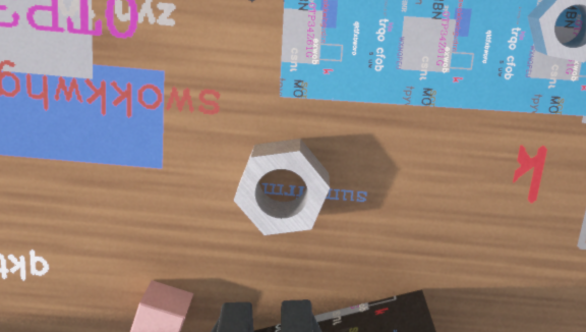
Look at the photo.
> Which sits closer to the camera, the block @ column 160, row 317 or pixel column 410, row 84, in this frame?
Pixel column 410, row 84
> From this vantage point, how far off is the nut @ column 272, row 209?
Approx. 28.5 cm
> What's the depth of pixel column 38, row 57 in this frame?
Approx. 27.7 cm
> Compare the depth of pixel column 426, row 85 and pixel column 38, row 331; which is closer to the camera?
Pixel column 426, row 85
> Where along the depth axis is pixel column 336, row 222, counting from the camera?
Approx. 29.9 cm
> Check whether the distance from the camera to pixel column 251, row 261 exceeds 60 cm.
No
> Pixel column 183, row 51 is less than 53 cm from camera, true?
Yes
